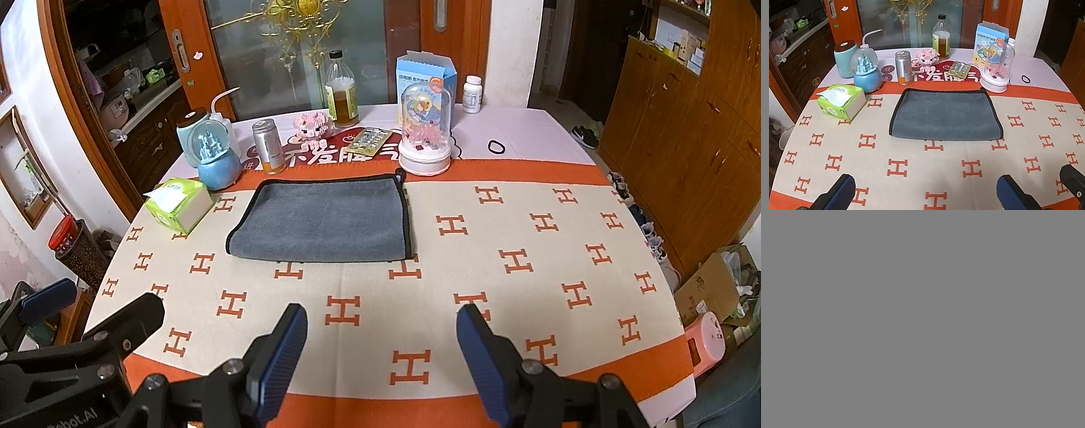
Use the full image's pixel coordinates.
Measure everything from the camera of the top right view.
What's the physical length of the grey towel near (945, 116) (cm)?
around 29.8 centimeters
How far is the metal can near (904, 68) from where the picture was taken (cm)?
The camera is 52.5 centimeters from the metal can near (904, 68).
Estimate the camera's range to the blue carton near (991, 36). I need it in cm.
54.6 centimeters, roughly.
